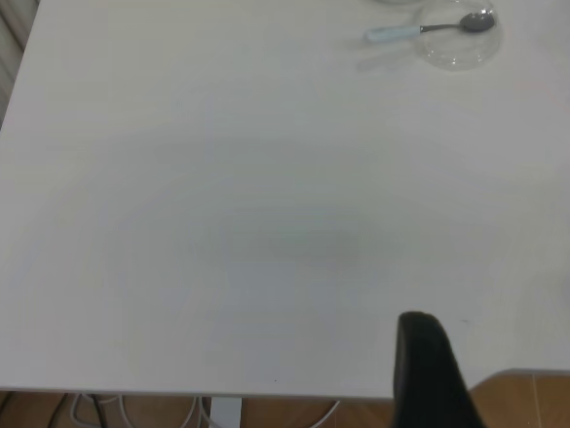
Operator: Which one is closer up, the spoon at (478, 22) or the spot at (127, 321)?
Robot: The spot at (127, 321).
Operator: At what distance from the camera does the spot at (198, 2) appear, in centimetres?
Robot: The camera is 61.4 cm from the spot at (198, 2).
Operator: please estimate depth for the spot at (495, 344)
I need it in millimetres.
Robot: Around 446 mm.
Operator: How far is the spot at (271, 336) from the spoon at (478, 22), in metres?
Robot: roughly 0.363 m
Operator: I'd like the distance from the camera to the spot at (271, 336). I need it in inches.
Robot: I'd say 18.1 in.
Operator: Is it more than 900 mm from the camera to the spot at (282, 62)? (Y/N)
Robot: N
